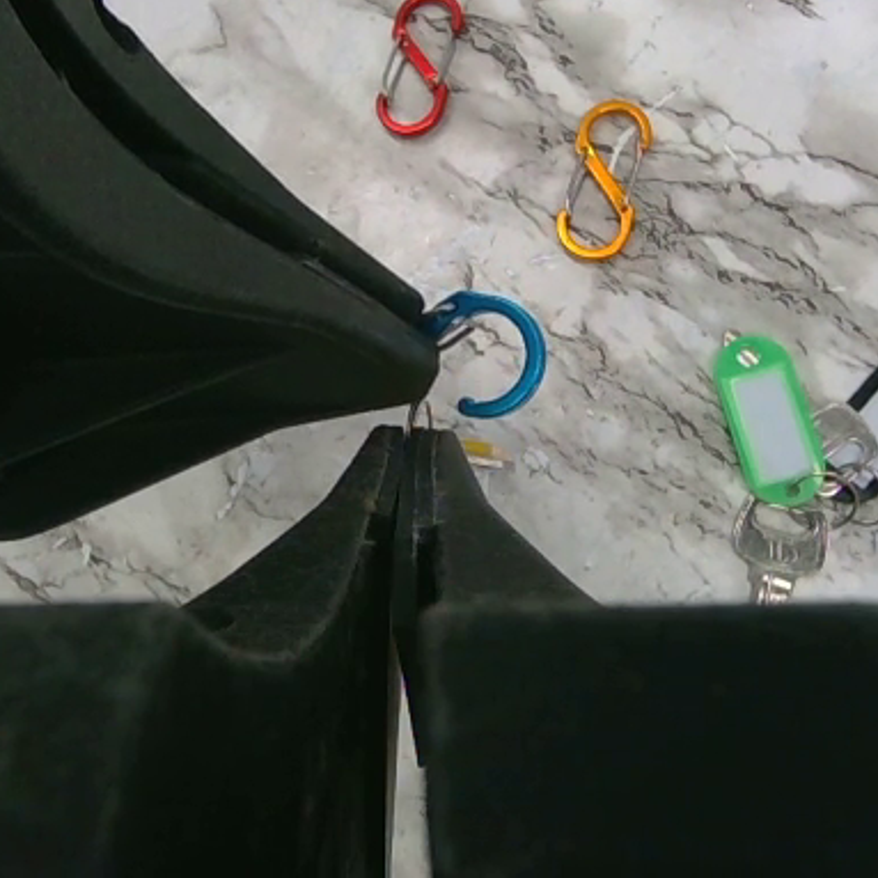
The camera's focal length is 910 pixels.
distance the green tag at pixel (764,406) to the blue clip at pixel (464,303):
0.126 meters
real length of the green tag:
0.049 meters
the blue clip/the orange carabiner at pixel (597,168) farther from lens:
the orange carabiner
